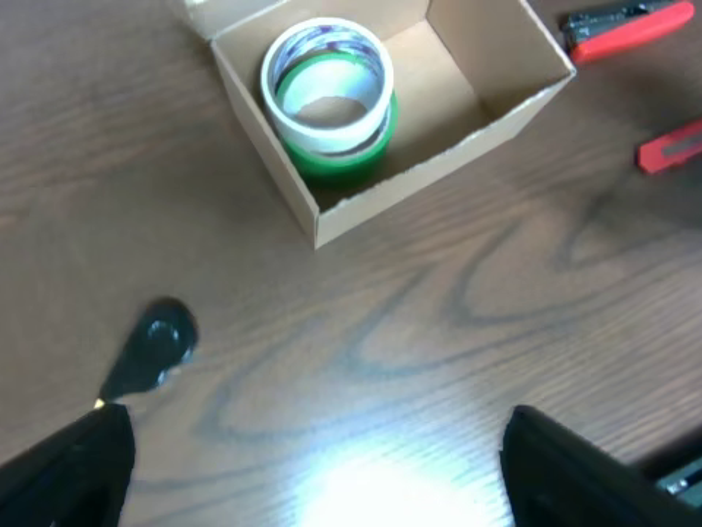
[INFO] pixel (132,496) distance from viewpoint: 33.2 centimeters
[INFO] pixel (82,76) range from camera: 38.7 centimeters
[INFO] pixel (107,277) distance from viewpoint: 35.8 centimeters
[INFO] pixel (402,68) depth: 40.8 centimeters
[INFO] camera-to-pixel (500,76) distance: 36.9 centimeters
